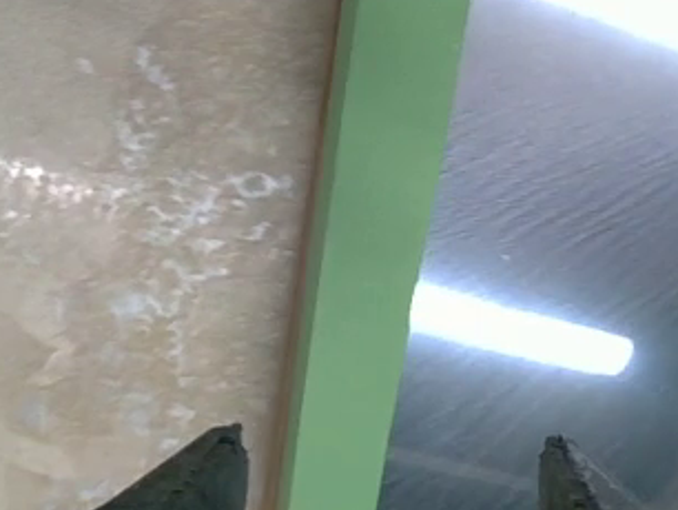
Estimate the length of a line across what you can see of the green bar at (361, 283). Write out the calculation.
Physical size ≈ 2.6 cm
Edges: (299, 272), (412, 292)
Size in the image = √((412 − 299)² + (292 − 272)²) = 115 px
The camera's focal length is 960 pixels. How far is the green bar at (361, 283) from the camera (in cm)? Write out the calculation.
Depth = focal length × physical size / size in the image = 960 × 2.6 / 115 = 21.7 cm
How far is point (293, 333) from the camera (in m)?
0.227
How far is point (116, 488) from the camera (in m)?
0.240
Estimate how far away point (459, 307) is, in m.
0.228
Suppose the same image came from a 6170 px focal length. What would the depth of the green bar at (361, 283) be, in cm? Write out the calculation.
Depth = focal length × physical size / size in the image = 6170 × 2.6 / 115 = 139.5 cm
